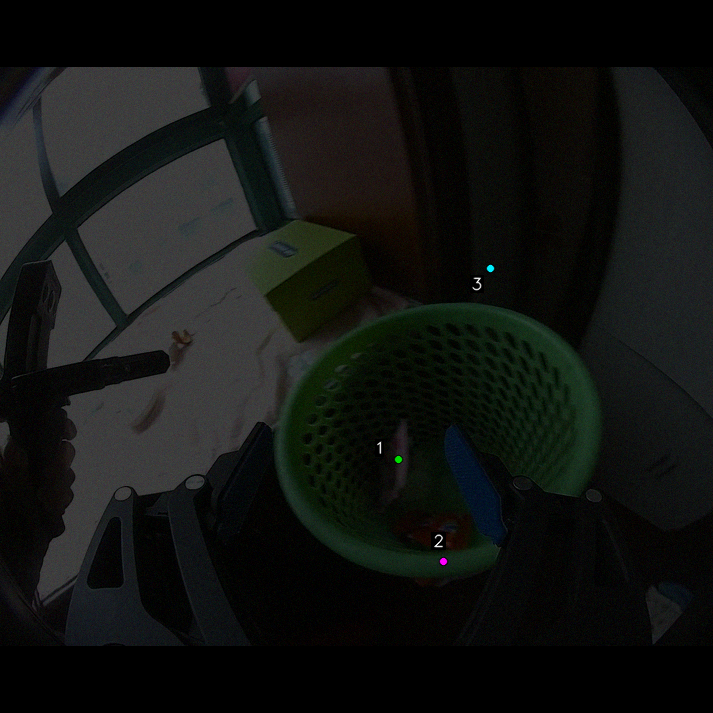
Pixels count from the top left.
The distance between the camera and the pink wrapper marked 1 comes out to 28.1 cm.
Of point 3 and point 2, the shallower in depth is point 2.
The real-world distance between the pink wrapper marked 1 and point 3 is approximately 33.9 cm.
